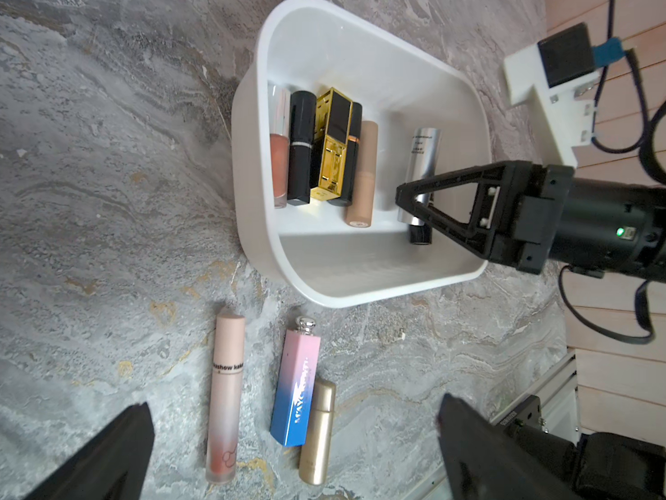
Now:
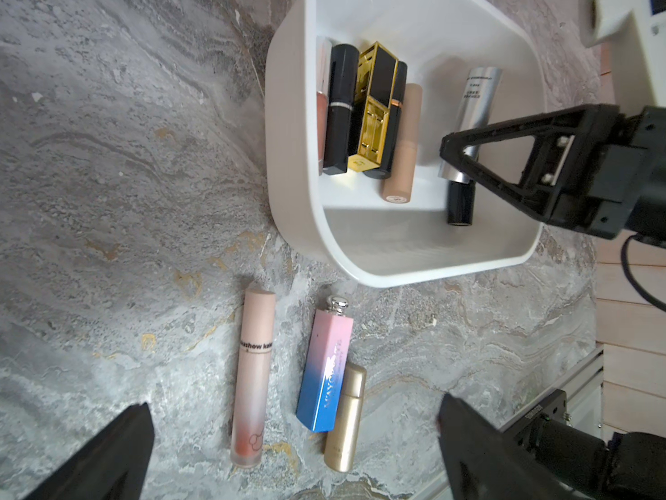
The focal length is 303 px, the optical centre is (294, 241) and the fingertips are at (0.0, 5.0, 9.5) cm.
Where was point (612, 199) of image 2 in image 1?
[532, 241]
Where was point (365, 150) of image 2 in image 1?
[325, 183]
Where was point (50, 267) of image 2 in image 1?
[32, 304]
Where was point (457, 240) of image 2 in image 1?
[419, 258]
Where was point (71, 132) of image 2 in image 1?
[53, 182]
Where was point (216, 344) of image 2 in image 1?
[190, 367]
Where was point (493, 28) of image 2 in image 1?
[437, 75]
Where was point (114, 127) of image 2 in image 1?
[92, 175]
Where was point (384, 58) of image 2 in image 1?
[339, 101]
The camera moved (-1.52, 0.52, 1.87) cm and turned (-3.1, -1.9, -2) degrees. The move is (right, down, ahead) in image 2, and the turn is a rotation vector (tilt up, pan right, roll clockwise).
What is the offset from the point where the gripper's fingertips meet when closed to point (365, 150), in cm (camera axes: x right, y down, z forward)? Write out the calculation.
In image 1: (325, 183)
Lens distortion: small
Without the rotation = (325, 183) rotated by (3.1, 1.9, 2) degrees = (338, 167)
Disparity in x = 338 - 365 = -27 px
Pixels from centre = 338 - 294 = 44 px
Depth = (focal length · move right - pixels from centre · move ahead) / disparity = (303 · (-1.52) - 44 · 1.87) / (-27) = (-460.56 - 82.28) / (-27) = -542.84 / (-27) = 20.1 cm
Right of the camera ≈ 4.7 cm
Down from the camera ≈ -5.6 cm
Offset = (right, down, depth) - fingertips = (4.7, -5.6, 20.1) - (0.0, 5.0, 9.5) = (4.7, -10.6, 10.6) cm
Would the fingertips close on that exact spot? no
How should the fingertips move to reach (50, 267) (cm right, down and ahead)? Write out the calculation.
In image 1: (32, 304)
Lens distortion: small, but non-square pixels can throw off triangulation
Depth by eye ≈ 13.3 cm
Right of the camera = (x - centre x) · depth / focal length = (50 - 294) · 13.3 / 303 = -10.7 cm
Down from the camera = (y - centre y) · depth / focal length = (267 - 241) · 13.3 / 303 = 1.1 cm
Offset = (right, down, depth) - fingertips = (-10.7, 1.1, 13.3) - (0.0, 5.0, 9.5) = (-10.7, -3.9, 3.8) cm
Would the fingertips close on that exact spot? no
